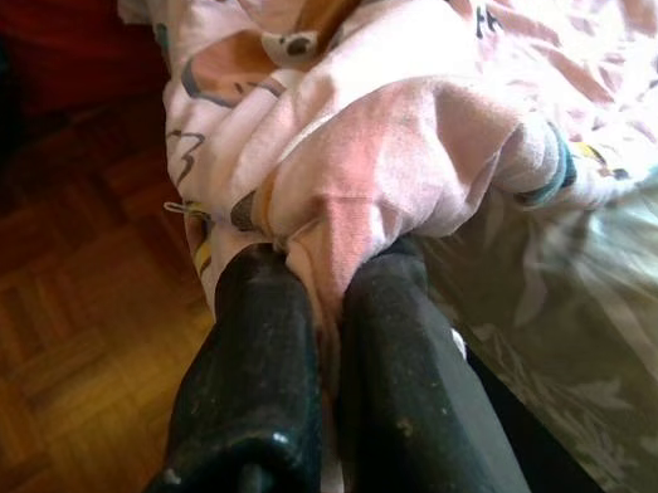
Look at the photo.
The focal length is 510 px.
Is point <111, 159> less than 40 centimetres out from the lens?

No.

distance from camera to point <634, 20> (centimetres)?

Around 50.0 centimetres.

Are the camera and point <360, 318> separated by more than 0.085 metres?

No.

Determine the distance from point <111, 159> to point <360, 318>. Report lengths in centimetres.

Around 94.4 centimetres.

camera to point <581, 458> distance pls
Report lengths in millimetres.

Around 516 millimetres.

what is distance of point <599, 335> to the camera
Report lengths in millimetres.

Around 414 millimetres.

